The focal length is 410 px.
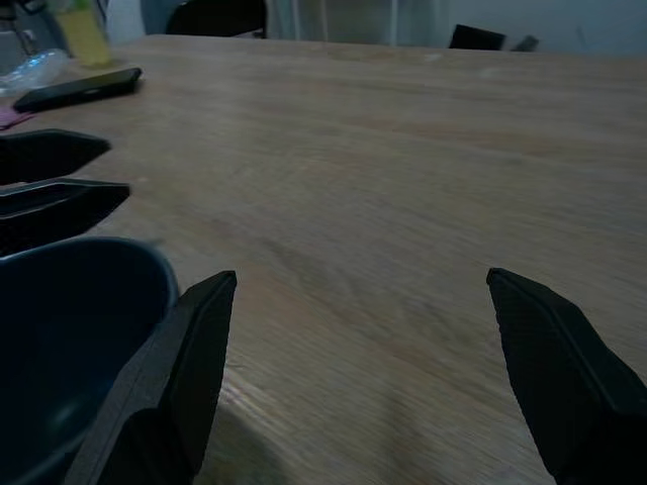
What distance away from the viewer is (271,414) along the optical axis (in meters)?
0.136

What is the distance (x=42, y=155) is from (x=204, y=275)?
0.125 meters

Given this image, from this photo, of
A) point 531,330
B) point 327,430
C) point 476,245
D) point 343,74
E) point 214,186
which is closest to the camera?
point 531,330

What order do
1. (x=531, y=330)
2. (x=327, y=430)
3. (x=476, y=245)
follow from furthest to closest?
1. (x=476, y=245)
2. (x=327, y=430)
3. (x=531, y=330)

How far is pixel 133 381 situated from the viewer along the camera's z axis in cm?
6.6

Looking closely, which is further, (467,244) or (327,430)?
(467,244)

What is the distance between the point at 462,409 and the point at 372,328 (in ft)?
0.147

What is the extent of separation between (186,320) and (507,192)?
0.199m

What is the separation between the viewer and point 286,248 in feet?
0.690

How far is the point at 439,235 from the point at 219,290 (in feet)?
0.450

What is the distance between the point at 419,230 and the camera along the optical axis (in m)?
0.208

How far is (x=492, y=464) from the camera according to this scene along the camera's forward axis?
114 millimetres

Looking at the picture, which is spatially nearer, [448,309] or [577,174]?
[448,309]

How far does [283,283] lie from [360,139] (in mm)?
153

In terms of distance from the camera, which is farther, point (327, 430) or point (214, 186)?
point (214, 186)

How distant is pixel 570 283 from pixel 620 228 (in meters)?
0.050

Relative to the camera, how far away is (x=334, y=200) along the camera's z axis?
241 mm

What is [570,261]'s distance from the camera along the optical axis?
0.177m

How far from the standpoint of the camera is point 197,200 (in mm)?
262

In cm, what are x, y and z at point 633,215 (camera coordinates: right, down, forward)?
(15.0, -0.9, 19.6)

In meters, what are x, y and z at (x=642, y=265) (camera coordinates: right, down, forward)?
(0.134, 0.013, 0.171)

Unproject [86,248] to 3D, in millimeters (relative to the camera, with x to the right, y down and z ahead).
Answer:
(-85, 5, 146)

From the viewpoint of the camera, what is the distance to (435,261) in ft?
0.618
